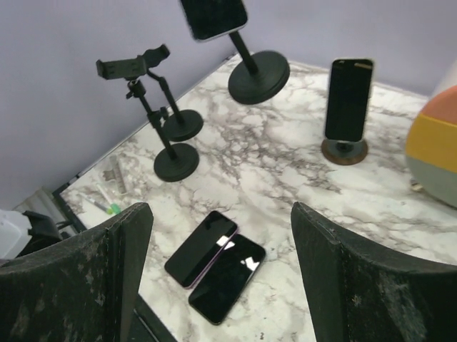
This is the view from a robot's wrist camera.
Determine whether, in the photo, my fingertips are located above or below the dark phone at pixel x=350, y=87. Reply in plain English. The fingertips appear below the dark phone at pixel x=350, y=87 in the photo.
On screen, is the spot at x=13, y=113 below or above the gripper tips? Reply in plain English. In the photo, the spot at x=13, y=113 is above the gripper tips.
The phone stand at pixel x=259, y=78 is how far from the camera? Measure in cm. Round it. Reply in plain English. The phone stand at pixel x=259, y=78 sits about 39 centimeters away.
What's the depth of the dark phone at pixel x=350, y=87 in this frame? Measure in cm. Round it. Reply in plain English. It's 49 centimeters away.
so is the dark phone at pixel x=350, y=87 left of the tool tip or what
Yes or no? No
